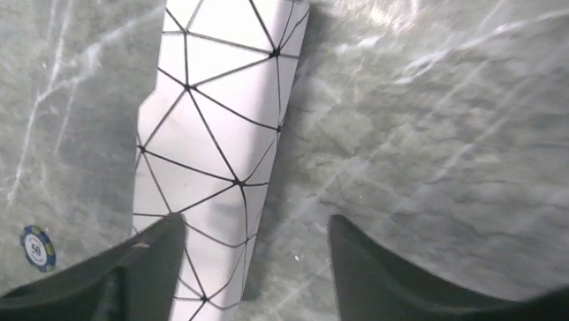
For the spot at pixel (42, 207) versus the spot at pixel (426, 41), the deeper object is the spot at pixel (42, 207).
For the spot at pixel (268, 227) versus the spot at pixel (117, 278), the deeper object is the spot at pixel (268, 227).
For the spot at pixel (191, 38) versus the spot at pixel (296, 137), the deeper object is the spot at pixel (296, 137).
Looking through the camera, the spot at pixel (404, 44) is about 151 mm away.
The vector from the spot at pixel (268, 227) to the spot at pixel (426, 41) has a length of 112 mm.
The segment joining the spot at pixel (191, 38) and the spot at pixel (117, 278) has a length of 96 mm.
